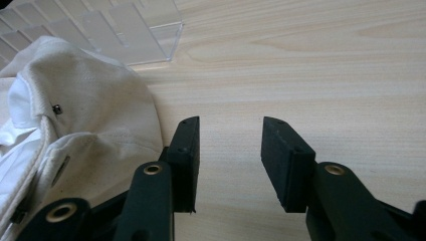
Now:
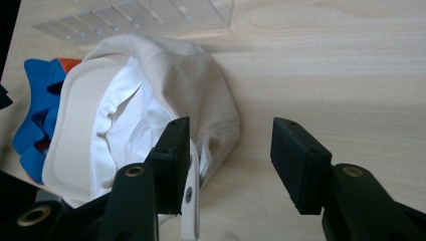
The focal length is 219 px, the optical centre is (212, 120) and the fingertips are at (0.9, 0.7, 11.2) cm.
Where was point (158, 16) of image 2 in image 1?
[95, 43]
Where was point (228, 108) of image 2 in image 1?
[147, 128]
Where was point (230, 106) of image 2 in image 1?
[152, 128]
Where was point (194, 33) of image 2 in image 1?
[133, 67]
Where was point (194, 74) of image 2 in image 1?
[104, 76]
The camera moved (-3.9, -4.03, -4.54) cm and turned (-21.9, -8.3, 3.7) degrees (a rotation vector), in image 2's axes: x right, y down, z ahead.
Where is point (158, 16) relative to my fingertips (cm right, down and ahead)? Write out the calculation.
In image 1: (95, 43)
Lens distortion: small
With the camera's turn undone = (95, 43) rotated by (21.9, 8.3, -3.7) degrees = (104, -52)
Shift in y = -52 - 16 = -68 px
Pixels from centre = -52 - 120 = -172 px
Depth = (focal length * move down - pixels from centre * move ahead) / shift = (219 * (-4.03) - (-172) * (-4.54)) / (-68) = (-882.57 - 780.88) / (-68) = -1663.45 / (-68) = 24.5 cm
Right of the camera = (x - centre x) * depth / focal length = (158 - 212) * 24.5 / 219 = -6.0 cm
Down from the camera = (y - centre y) * depth / focal length = (16 - 120) * 24.5 / 219 = -11.6 cm
Offset = (right, down, depth) - fingertips = (-6.0, -11.6, 24.5) - (0.9, 0.7, 11.2) = (-6.9, -12.3, 13.3) cm
If I closed now, would that point be between the fingertips? no
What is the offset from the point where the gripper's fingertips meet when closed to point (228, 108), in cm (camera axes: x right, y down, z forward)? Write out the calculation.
In image 1: (147, 128)
Lens distortion: small
With the camera's turn undone = (147, 128) rotated by (21.9, 8.3, -3.7) degrees = (176, 46)
Shift in y = 46 - 108 = -62 px
Pixels from centre = 46 - 120 = -74 px
Depth = (focal length * move down - pixels from centre * move ahead) / shift = (219 * (-4.03) - (-74) * (-4.54)) / (-62) = (-882.57 - 335.96) / (-62) = -1218.53 / (-62) = 19.7 cm
Right of the camera = (x - centre x) * depth / focal length = (228 - 212) * 19.7 / 219 = 1.4 cm
Down from the camera = (y - centre y) * depth / focal length = (108 - 120) * 19.7 / 219 = -1.1 cm
Offset = (right, down, depth) - fingertips = (1.4, -1.1, 19.7) - (0.9, 0.7, 11.2) = (0.5, -1.8, 8.5) cm
If I closed now, would that point be between the fingertips? no
